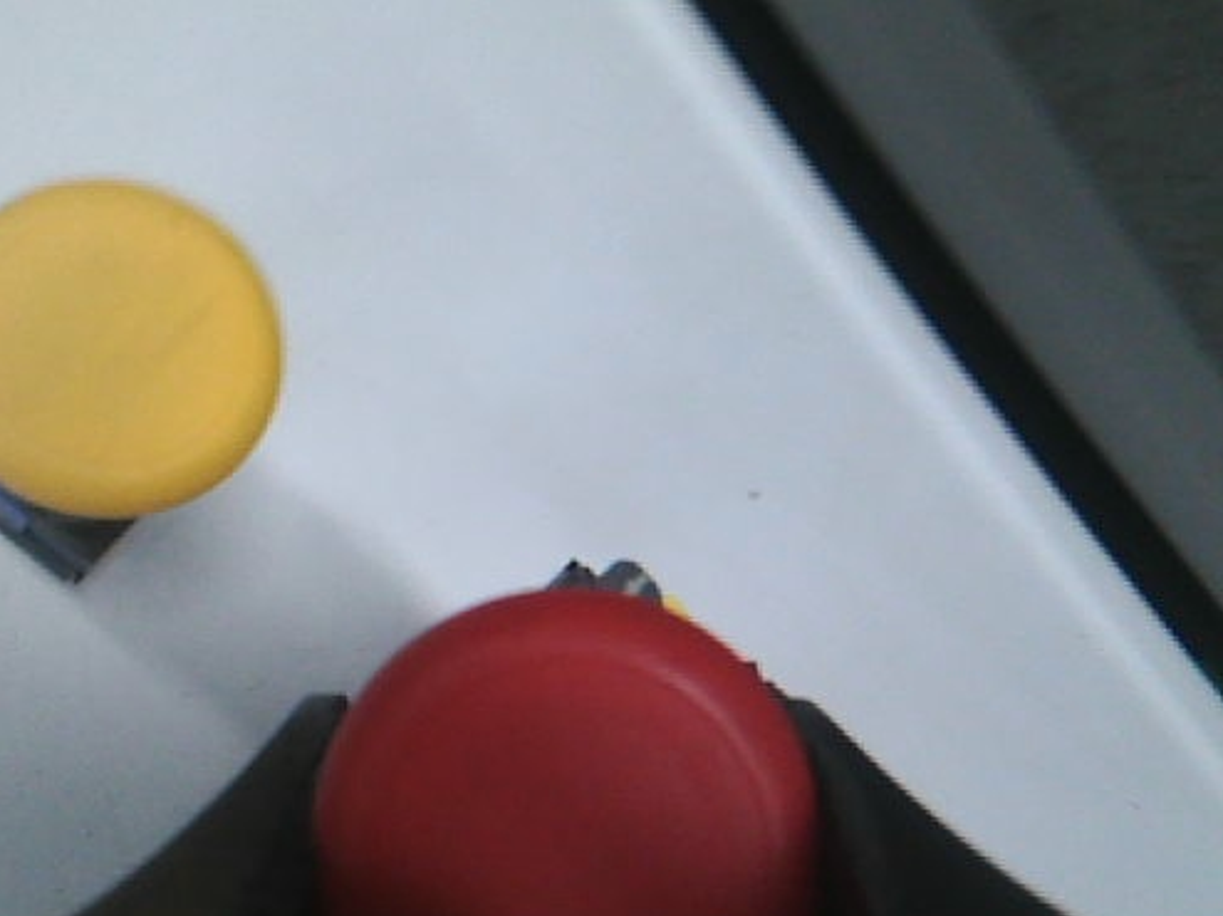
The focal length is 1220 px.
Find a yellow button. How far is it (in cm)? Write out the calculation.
Pixel: (100, 318)
Endpoints: (105, 181), (105, 516)
Size in the image = 516 - 181 = 335 px
True size ~ 3.8 cm
Distance from the camera = focal length * true size / size in the image = 1220 * 3.8 / 335 = 13.8 cm
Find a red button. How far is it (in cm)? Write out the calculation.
Pixel: (568, 788)
Endpoints: (320, 857), (813, 857)
Size in the image = 813 - 320 = 493 px
True size ~ 3.7 cm
Distance from the camera = focal length * true size / size in the image = 1220 * 3.7 / 493 = 9.2 cm
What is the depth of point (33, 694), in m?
0.200
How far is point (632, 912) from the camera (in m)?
0.092
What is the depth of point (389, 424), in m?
0.230
